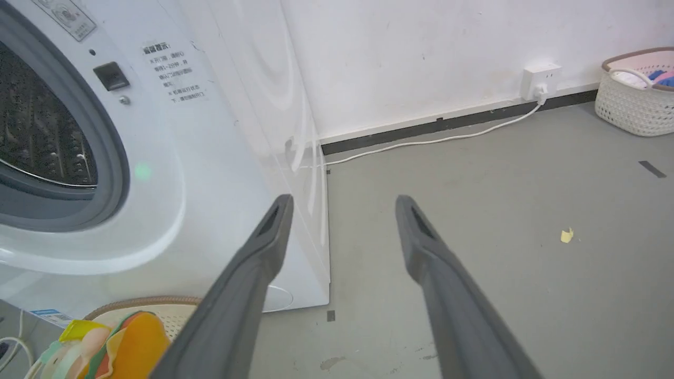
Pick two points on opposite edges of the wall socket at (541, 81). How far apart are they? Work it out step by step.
True size ≈ 11.1 cm
Endpoints: (521, 84), (560, 79)
Size in pixels = √((560 - 521)² + (84 - 79)²) = 39 px
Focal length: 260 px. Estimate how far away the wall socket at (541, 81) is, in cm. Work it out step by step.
Distance = focal length × true size / size in pixels = 260 × 11.1 / 39 = 74.0 cm
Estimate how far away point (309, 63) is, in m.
0.706
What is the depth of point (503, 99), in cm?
78.6
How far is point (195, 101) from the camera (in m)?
0.221
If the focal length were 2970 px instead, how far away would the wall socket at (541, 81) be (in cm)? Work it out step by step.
Distance = focal length × true size / size in pixels = 2970 × 11.1 / 39 = 845.3 cm
